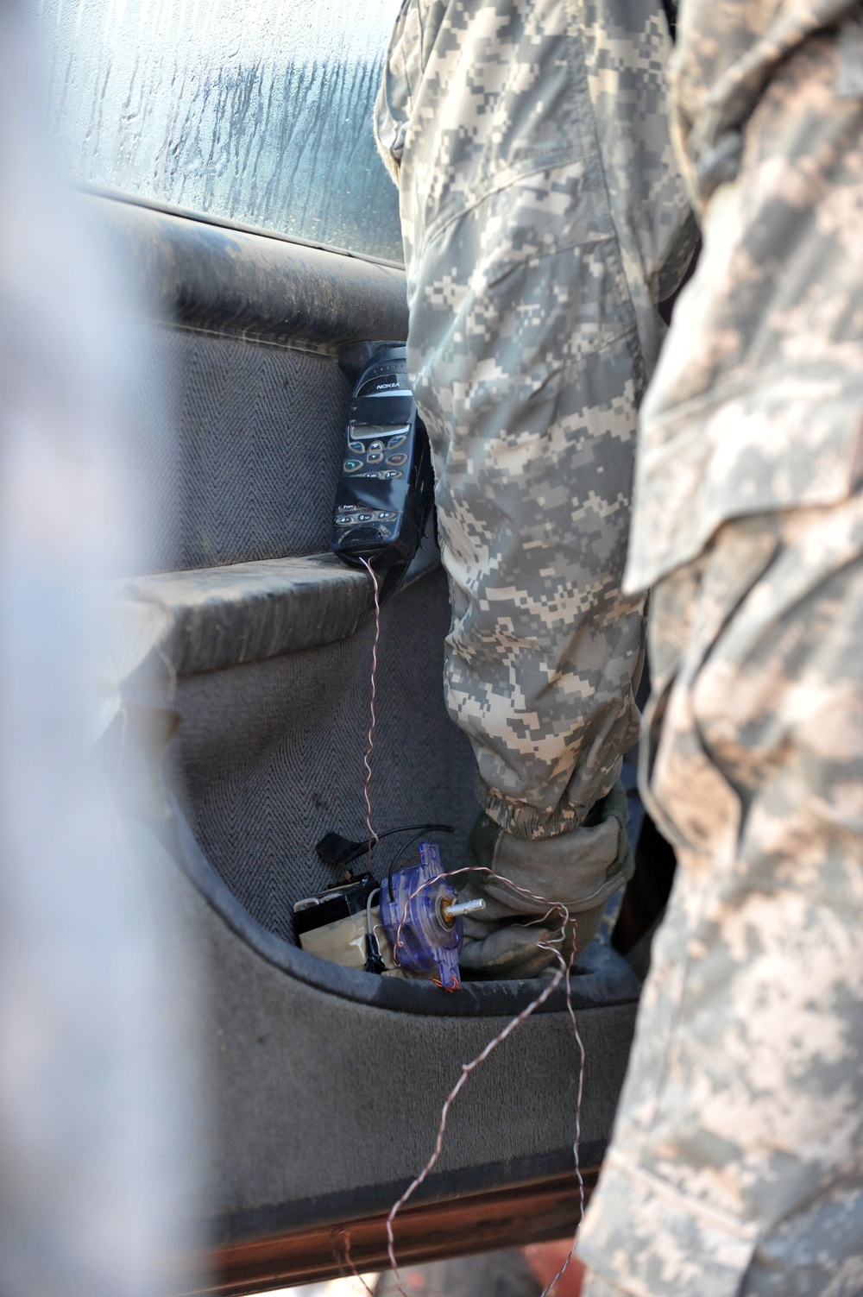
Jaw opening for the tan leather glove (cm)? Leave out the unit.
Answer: 10.2
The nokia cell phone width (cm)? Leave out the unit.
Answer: 5.5
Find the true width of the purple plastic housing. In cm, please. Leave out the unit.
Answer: 4.5
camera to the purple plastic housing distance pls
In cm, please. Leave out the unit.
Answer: 97.0
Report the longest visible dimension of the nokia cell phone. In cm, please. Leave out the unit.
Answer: 15.6
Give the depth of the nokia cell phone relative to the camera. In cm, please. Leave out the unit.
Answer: 102.8
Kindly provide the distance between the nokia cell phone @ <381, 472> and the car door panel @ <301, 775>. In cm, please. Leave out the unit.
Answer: 19.6
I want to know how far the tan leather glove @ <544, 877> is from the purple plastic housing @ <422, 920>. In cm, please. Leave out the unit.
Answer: 7.9
